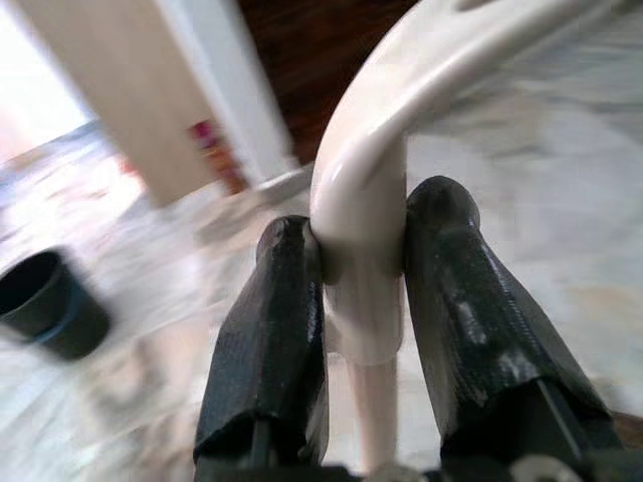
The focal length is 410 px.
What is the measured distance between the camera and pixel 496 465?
8.9 centimetres

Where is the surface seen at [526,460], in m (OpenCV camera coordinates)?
(0.042, 0.046, 0.084)

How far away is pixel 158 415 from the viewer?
3.310 ft

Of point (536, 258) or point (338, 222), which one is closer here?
point (338, 222)

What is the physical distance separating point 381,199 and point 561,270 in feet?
3.292

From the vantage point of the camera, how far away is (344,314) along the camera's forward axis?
105mm

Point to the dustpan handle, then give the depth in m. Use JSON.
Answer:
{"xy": [366, 211], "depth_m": 0.078}

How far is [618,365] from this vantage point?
801 millimetres

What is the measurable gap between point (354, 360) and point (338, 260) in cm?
4.5

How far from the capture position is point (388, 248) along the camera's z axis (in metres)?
0.087

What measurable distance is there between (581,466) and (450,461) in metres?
0.028

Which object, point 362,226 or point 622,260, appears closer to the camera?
point 362,226

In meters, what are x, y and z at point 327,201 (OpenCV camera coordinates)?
(0.001, -0.007, 0.080)

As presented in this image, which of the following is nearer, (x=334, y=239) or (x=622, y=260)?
(x=334, y=239)

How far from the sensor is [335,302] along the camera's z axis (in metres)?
0.102

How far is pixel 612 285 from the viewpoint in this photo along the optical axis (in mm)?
876

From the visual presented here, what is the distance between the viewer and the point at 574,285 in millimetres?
895
